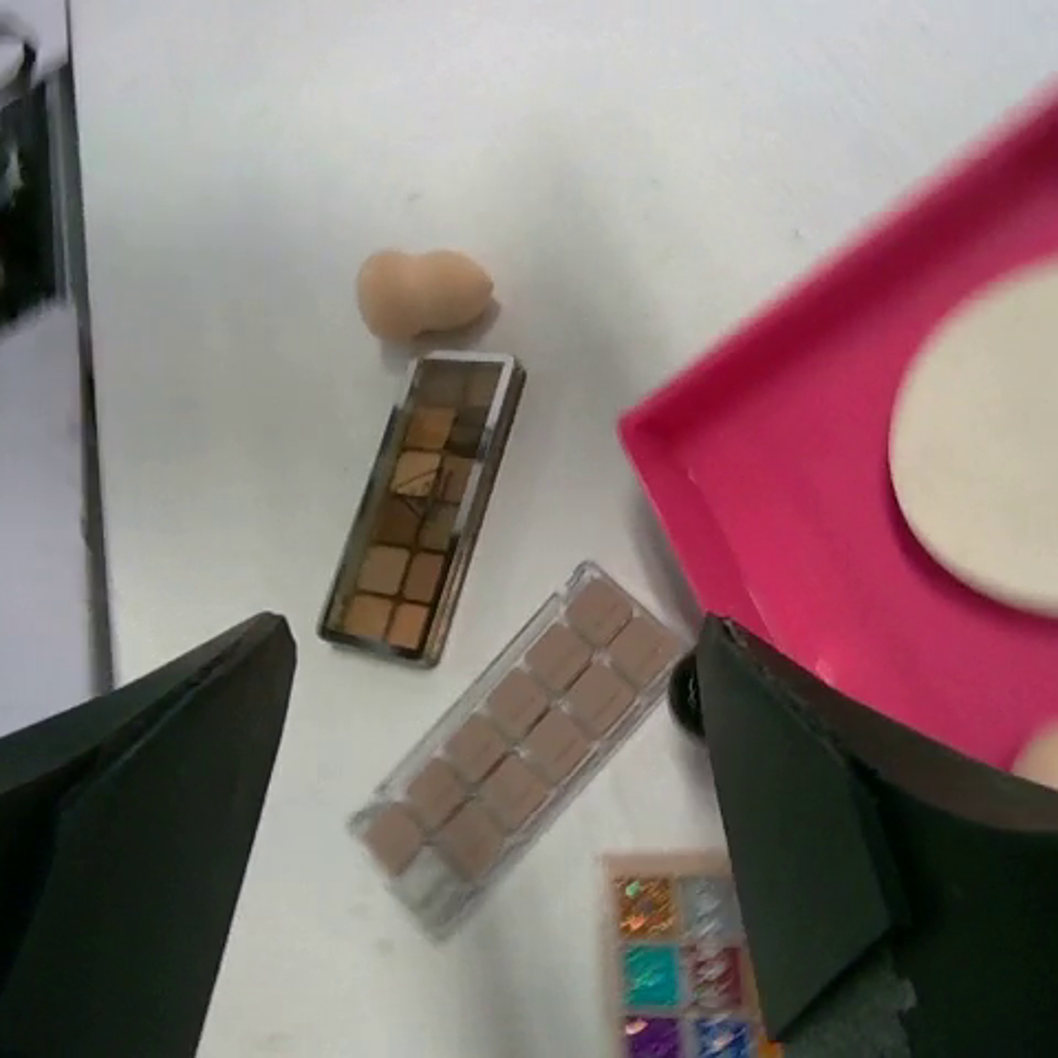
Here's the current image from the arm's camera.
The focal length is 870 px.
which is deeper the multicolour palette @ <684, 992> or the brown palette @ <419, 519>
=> brown palette
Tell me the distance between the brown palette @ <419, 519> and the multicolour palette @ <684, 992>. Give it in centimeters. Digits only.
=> 19.1
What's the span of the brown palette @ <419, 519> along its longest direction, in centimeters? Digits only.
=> 13.0
